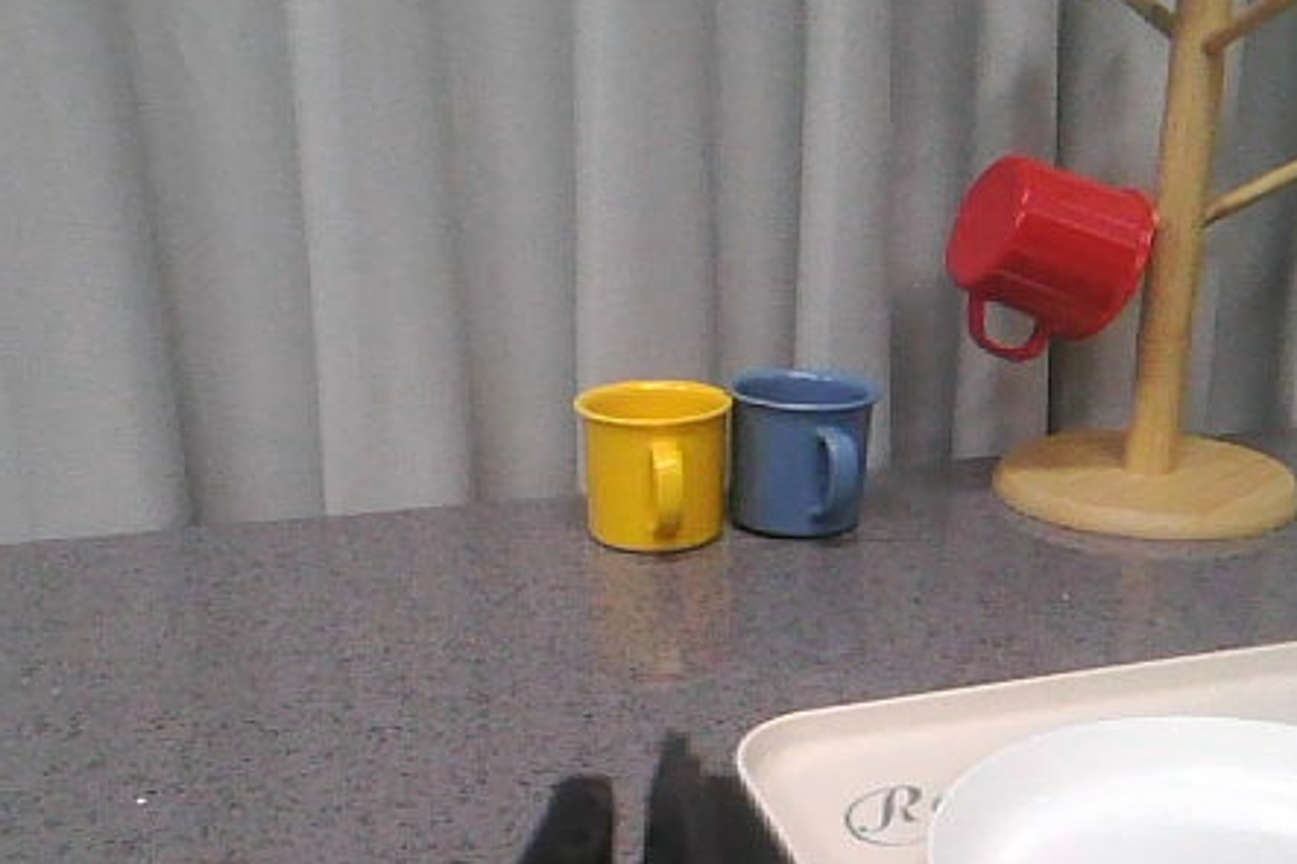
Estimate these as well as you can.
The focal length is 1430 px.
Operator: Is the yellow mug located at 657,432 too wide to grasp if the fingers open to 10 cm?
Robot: no
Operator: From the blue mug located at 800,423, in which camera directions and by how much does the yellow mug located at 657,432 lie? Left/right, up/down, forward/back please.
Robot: 6.9 cm to the left, 0.6 cm down, 2.0 cm back
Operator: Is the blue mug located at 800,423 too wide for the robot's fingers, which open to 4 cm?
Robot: yes
